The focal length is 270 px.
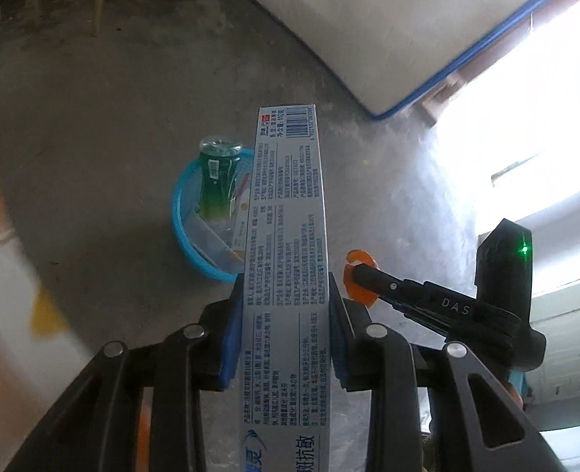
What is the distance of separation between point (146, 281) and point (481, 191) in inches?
83.97

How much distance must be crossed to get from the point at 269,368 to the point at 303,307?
0.03m

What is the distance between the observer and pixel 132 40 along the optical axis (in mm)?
649

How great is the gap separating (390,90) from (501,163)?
5.872 ft

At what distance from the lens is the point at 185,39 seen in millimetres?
758

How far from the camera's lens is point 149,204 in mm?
577

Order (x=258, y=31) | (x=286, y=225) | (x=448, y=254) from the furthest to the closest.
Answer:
(x=448, y=254), (x=258, y=31), (x=286, y=225)

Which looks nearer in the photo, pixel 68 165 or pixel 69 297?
pixel 69 297

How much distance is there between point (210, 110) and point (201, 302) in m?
0.55

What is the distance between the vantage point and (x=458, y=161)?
1540 millimetres

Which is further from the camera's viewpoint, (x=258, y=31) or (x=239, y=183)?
(x=258, y=31)

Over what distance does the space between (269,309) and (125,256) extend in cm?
55.1

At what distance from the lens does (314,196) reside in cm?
12.3

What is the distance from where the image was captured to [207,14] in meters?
0.85

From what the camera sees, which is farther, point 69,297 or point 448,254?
point 448,254

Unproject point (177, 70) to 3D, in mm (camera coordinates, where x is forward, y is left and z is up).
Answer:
(710, 370, 533)

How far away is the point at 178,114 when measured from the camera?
67.4 centimetres

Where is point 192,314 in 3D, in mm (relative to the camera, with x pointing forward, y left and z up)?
(562, 216, -178)

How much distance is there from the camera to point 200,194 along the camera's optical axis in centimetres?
45.4

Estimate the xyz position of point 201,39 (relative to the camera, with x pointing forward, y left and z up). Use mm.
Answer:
(793, 340, 742)

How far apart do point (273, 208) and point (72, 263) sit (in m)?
0.58

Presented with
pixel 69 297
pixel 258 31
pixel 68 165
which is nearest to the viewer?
pixel 69 297

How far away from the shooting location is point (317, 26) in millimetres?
960
